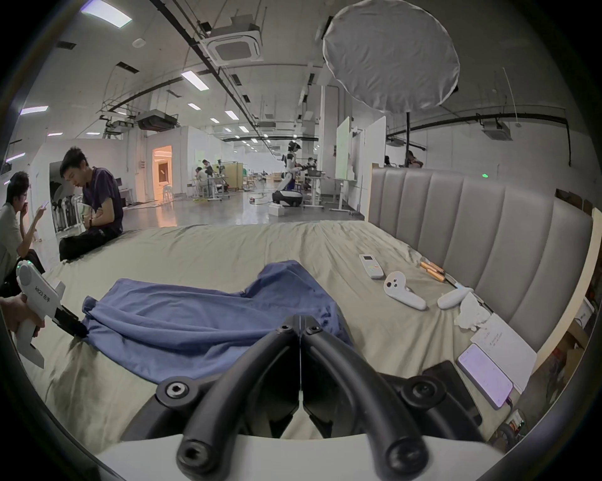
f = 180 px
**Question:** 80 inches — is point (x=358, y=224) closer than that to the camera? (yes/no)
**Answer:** Yes

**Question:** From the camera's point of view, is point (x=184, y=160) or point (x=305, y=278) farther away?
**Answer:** Point (x=184, y=160)

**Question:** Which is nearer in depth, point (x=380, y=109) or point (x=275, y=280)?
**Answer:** Point (x=275, y=280)

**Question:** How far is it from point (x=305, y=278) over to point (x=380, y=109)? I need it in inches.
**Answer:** 47.2 inches

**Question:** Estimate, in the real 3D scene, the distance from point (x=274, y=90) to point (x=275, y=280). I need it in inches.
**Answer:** 306.6 inches

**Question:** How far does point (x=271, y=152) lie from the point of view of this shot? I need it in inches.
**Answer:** 253.5 inches

